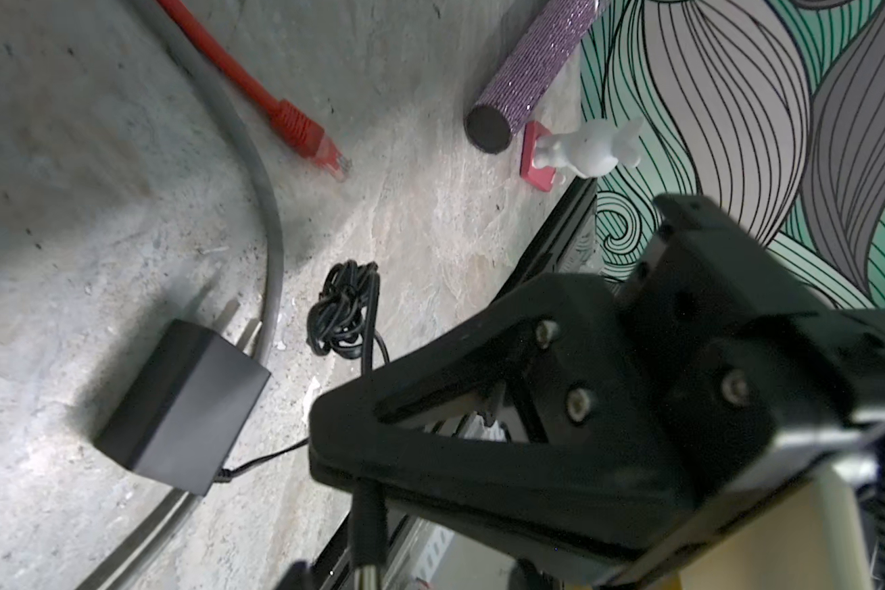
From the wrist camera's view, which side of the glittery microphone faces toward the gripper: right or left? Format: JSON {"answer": "left"}
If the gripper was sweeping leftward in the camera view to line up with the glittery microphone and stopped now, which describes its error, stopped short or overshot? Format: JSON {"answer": "overshot"}
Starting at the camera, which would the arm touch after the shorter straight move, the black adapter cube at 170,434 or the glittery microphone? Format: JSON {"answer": "the black adapter cube"}
